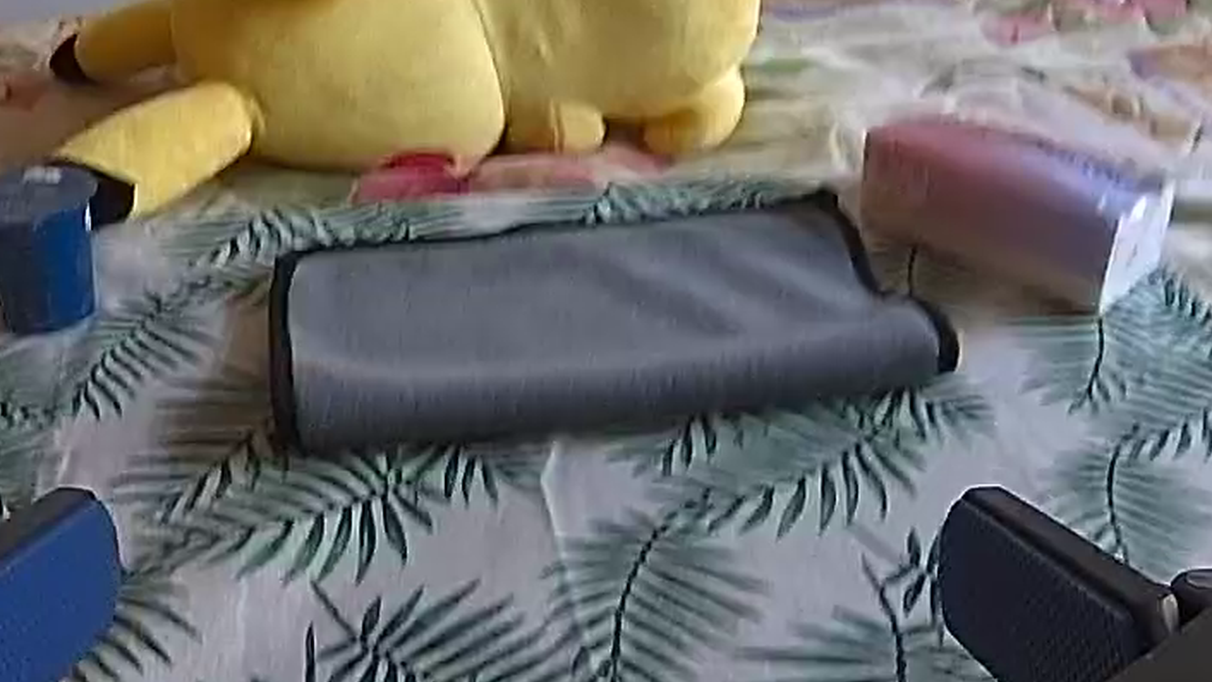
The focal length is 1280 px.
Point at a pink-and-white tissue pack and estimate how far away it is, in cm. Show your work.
Location: (1018, 210)
Edge pixels: (987, 277), (1035, 137)
Apparent size = sqrt((1035 - 987)^2 + (277 - 137)^2) = 148 px
Physical size: about 7.5 cm
Distance = focal length * physical size / apparent size = 1280 * 7.5 / 148 = 64.9 cm
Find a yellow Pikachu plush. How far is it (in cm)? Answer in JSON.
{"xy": [476, 0], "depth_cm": 78.2}
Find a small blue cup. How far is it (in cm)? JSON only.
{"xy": [38, 246], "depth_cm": 55.9}
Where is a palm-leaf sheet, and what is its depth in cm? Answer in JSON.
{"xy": [459, 660], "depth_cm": 39.5}
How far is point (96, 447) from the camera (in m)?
0.498
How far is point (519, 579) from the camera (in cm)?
43.1
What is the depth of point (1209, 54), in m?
0.967
